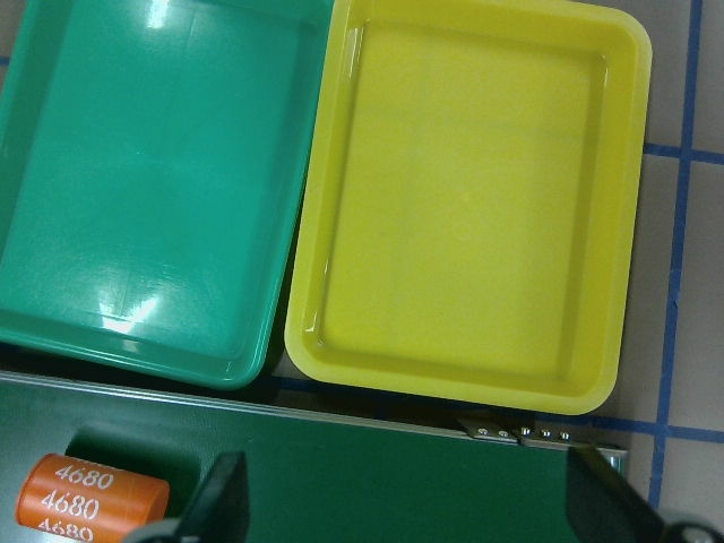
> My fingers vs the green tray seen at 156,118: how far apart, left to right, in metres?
Left: 0.188 metres.
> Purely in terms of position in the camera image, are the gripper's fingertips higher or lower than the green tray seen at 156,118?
Lower.
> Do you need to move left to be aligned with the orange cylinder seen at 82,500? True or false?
True.
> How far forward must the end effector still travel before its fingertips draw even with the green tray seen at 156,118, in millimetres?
Around 301 millimetres.
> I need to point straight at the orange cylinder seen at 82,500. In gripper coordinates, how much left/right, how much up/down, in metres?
Left: 0.196 metres / down: 0.110 metres.
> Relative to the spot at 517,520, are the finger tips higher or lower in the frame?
Higher.
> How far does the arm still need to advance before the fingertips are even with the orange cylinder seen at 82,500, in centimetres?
Around 16.8 centimetres.
